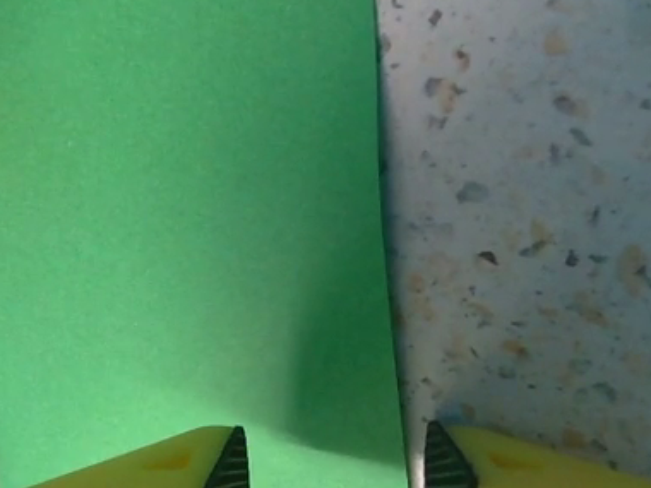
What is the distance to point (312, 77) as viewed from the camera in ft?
0.28

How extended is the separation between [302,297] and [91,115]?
47 millimetres

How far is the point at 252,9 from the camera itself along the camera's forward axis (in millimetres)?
88

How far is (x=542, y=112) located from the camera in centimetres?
7.4

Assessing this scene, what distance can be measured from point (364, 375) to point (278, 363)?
15 mm

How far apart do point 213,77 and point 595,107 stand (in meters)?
0.05

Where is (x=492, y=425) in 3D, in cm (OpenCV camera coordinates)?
(2.2, 2.4, 8.8)

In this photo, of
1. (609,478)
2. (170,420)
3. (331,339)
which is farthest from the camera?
(170,420)

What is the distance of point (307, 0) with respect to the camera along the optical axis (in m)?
0.08

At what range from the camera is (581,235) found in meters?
0.08

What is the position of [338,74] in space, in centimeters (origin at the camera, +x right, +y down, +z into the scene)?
(0.2, -2.2, 8.5)

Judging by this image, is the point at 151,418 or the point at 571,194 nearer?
the point at 571,194

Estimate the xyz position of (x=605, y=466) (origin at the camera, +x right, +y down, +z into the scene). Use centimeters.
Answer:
(3.4, 2.7, 8.2)

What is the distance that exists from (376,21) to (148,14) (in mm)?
37

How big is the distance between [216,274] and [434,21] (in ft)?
0.17

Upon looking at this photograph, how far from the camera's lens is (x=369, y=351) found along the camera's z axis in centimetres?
9.5

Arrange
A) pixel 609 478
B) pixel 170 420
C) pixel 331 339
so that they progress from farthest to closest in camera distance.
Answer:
pixel 170 420 → pixel 331 339 → pixel 609 478

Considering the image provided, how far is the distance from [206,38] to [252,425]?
61 millimetres

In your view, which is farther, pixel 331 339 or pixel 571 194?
pixel 331 339

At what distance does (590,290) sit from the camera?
7.7cm

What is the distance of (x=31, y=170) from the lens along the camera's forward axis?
12.0cm

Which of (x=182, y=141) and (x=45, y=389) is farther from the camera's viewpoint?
(x=45, y=389)

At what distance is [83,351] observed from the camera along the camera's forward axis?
0.13m
